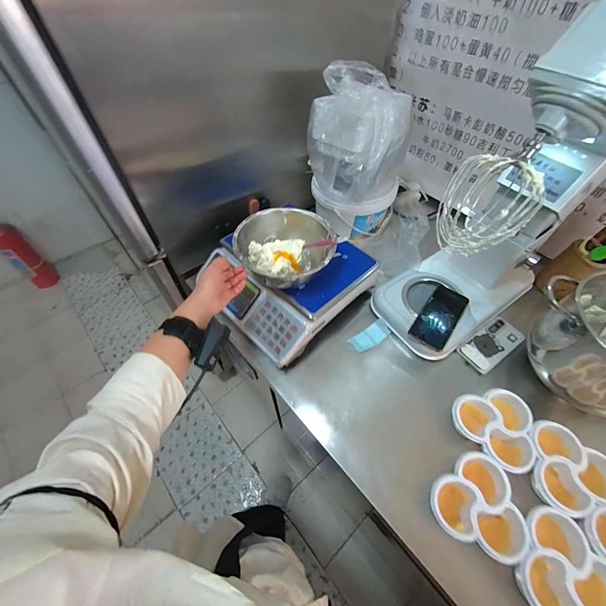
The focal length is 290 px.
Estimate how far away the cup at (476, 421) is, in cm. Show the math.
Opposite edges: (456, 398), (493, 423)
Actual size across the view ≈ 8.4 cm
Apparent size = √((493 - 456)² + (423 - 398)²) = 45 px
Depth = focal length × actual size / apparent size = 290 × 8.4 / 45 = 54.1 cm
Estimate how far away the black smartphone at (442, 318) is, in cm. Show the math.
Opposite edges: (454, 290), (423, 344)
Actual size across the view ≈ 14.1 cm
Apparent size = √((454 - 423)² + (344 - 290)²) = 62 px
Depth = focal length × actual size / apparent size = 290 × 14.1 / 62 = 66.0 cm
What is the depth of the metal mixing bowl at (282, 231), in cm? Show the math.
Opposite edges: (232, 247), (335, 247)
Actual size across the view ≈ 22.4 cm
Apparent size = 335 - 232 = 103 px
Depth = focal length × actual size / apparent size = 290 × 22.4 / 103 = 63.1 cm
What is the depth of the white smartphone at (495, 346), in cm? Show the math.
Opposite edges: (469, 365), (513, 326)
Actual size across the view ≈ 13.5 cm
Apparent size = √((513 - 469)² + (365 - 326)²) = 59 px
Depth = focal length × actual size / apparent size = 290 × 13.5 / 59 = 66.4 cm
